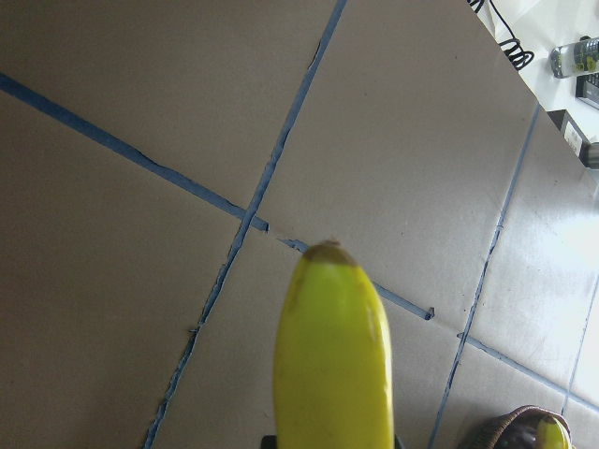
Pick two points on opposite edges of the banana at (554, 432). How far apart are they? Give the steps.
True size ~ 4.6 cm
Endpoints: (536, 432), (567, 432)
Size in the image = 567 - 536 = 31 px
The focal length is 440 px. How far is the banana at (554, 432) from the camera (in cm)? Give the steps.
Distance = focal length * true size / size in the image = 440 * 4.6 / 31 = 65.3 cm
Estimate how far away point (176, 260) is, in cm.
36.5
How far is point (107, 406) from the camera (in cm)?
34.0
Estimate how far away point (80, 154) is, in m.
0.32
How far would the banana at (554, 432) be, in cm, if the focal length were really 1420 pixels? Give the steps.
Distance = focal length * true size / size in the image = 1420 * 4.6 / 31 = 210.7 cm
